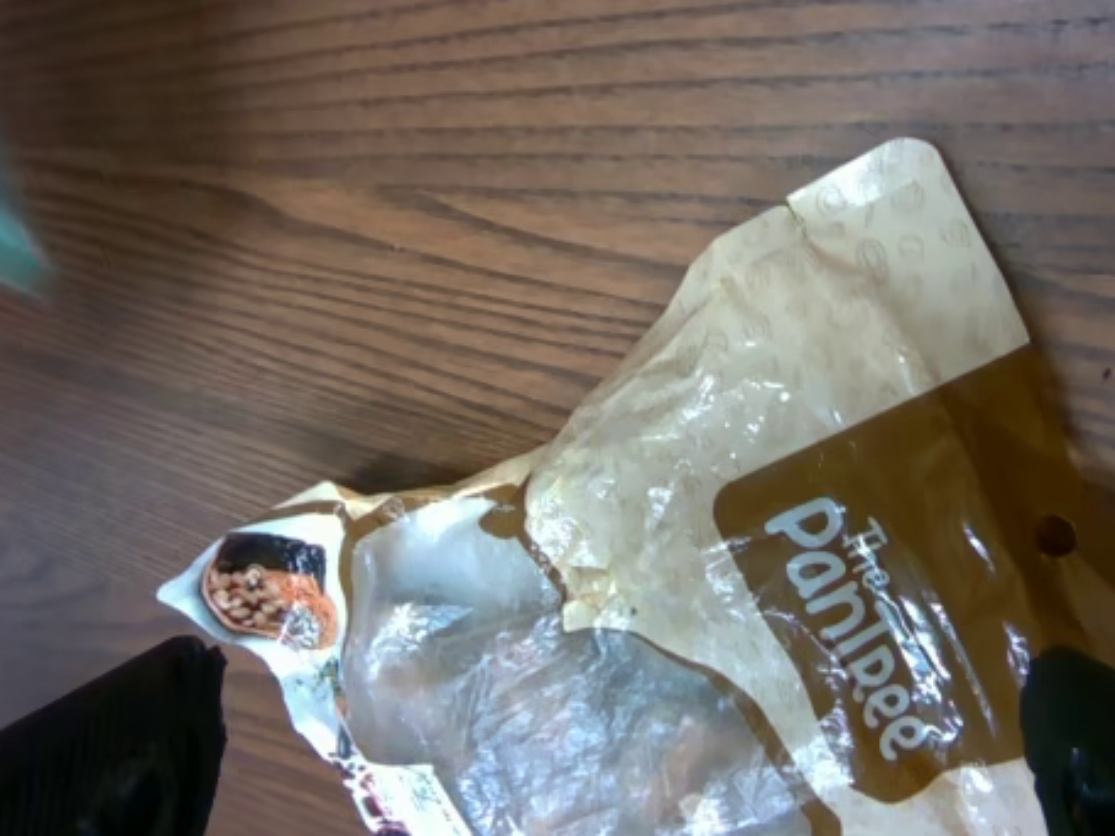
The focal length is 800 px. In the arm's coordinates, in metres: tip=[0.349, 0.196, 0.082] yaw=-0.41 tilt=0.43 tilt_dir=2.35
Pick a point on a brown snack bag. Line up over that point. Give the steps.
Brown snack bag: at (694, 636)
Where the gripper would land: (766, 504)
Error right in the image ≈ -0.013 m
Error up in the image ≈ -0.031 m
Image right, in the arm's axes = (cos(yaw), sin(yaw)) = (cos(-0.41), sin(-0.41)) = (0.917, -0.399)
Image up, in the arm's axes = (-sin(yaw), cos(yaw)) = (0.399, 0.917)
Move = error right * image right + error up * image up = -0.013 * (0.917, -0.399) + (-0.031) * (0.399, 0.917) = (-0.024, -0.023) m
Target = tip + move = (0.349, 0.196) + (-0.024, -0.023) = (0.325, 0.173) m
Distance to move = sqrt((-0.024)^2 + (-0.023)^2) = 0.033 m
Lined up already (within 0.02 m)? 0.033 >= 0.02, so no
